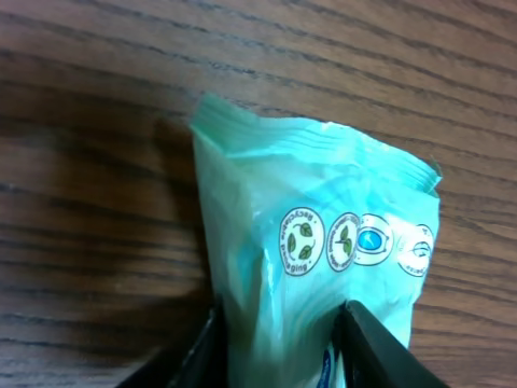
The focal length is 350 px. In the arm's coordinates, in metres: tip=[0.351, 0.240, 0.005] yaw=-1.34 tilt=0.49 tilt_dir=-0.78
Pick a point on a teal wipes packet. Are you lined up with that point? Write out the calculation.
Teal wipes packet: at (320, 198)
Going straight down, the gripper lands at: (281, 320)
Gap right in the picture ≈ 0.007 m
Gap up in the picture ≈ 0.035 m
Picture right, in the arm's axes = (cos(yaw), sin(yaw)) = (cos(-1.34), sin(-1.34)) = (0.229, -0.973)
Picture up, in the arm's axes = (-sin(yaw), cos(yaw)) = (0.973, 0.229)
Move = gap right * picture right + gap up * picture up = 0.007 * (0.229, -0.973) + 0.035 * (0.973, 0.229) = (0.036, 0.001) m
Target = tip + move = (0.351, 0.240) + (0.036, 0.001) = (0.387, 0.241) m
Distance to move = sqrt(0.036^2 + 0.001^2) = 0.036 m
Lined up (within 0.02 m)? 0.036 >= 0.02, so no
